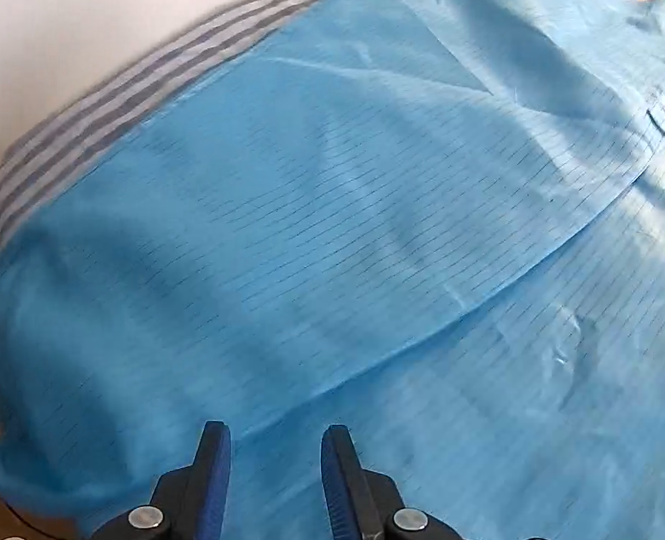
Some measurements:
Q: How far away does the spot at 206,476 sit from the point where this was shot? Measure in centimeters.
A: Approximately 8.0 centimeters.
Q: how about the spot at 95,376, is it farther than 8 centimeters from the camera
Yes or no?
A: Yes.
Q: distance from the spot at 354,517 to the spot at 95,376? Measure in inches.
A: roughly 4.2 inches
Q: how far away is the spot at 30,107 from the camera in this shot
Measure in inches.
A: The spot at 30,107 sits about 10.3 inches away.
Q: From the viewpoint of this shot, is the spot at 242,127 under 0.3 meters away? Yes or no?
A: Yes.
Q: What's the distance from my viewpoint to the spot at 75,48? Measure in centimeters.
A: Roughly 25.8 centimeters.
